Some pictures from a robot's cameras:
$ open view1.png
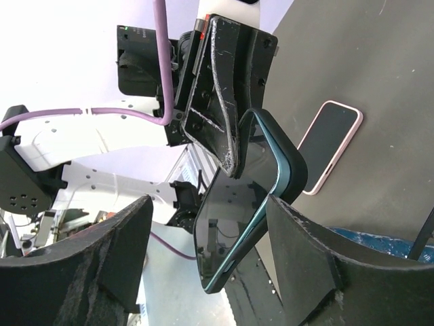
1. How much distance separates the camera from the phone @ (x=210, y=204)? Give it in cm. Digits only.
23.4
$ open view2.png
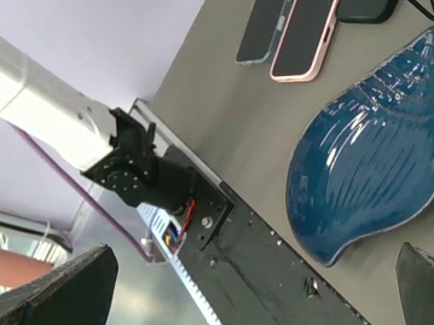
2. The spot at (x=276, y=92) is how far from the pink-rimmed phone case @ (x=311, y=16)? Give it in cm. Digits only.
9.6
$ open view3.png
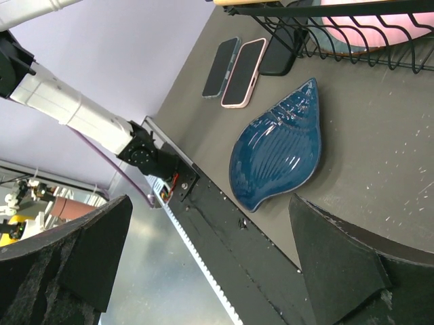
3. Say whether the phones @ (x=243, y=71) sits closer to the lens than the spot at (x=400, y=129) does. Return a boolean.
False
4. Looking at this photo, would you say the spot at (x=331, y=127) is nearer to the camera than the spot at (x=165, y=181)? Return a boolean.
True
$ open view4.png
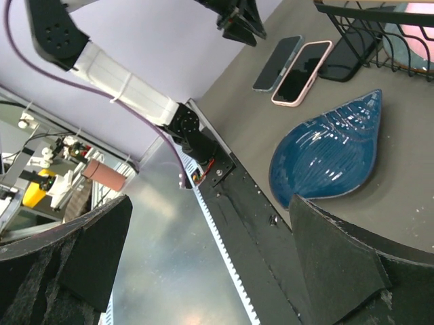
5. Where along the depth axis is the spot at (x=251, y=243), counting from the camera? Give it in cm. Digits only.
44.4
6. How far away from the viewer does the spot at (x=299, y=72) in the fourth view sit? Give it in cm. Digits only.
54.4
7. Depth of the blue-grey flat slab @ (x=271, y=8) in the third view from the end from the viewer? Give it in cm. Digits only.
63.2
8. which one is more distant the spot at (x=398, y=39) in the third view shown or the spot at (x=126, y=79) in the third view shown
spot at (x=126, y=79) in the third view shown
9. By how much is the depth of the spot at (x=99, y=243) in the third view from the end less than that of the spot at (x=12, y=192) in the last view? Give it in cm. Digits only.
189.1
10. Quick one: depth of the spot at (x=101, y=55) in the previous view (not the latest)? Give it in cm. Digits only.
72.8
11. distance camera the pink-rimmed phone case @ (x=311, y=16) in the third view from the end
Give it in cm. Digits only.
54.9
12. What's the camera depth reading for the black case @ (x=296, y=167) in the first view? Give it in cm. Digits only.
13.9
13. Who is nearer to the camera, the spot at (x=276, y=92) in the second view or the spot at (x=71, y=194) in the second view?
spot at (x=276, y=92) in the second view
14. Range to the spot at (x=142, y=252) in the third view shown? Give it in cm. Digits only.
62.0
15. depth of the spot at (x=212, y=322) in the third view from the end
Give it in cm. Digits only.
51.5
